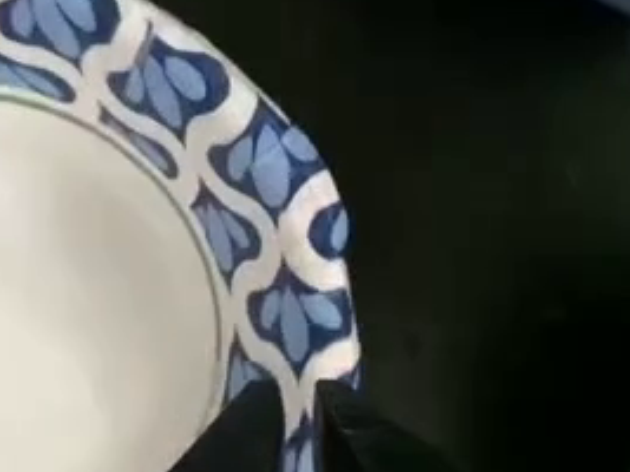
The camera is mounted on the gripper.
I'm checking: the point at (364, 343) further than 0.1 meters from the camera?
yes

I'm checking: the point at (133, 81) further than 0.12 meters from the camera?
yes

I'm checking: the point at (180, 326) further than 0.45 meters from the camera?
no

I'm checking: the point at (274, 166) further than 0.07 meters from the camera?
yes

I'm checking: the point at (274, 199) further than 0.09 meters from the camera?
yes

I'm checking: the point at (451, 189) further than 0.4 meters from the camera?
no

